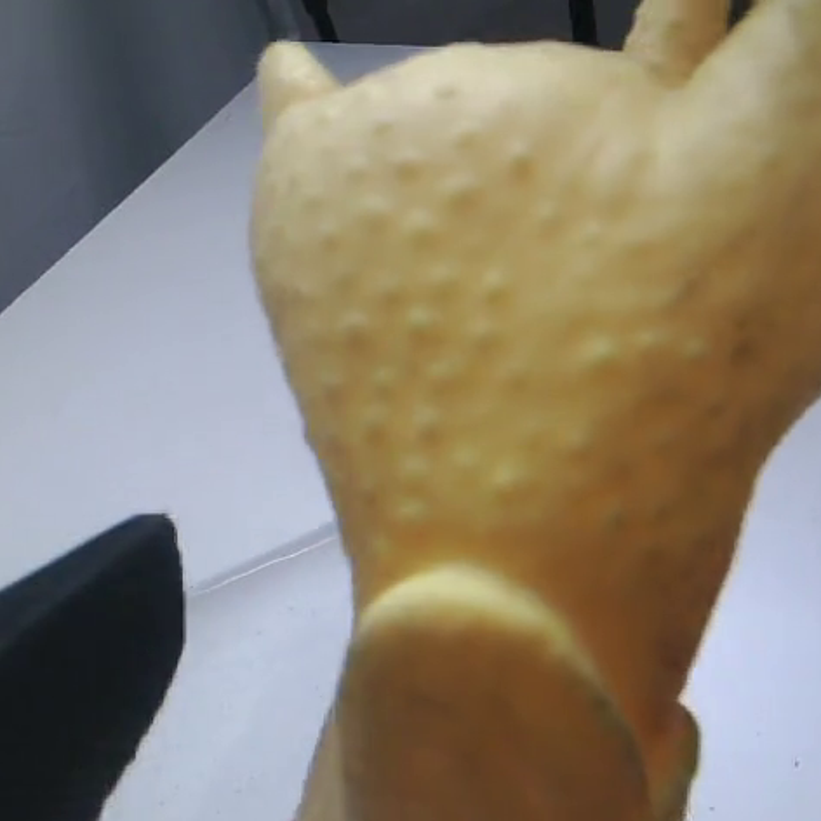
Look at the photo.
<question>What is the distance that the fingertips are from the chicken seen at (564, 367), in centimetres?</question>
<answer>~5.3 centimetres</answer>
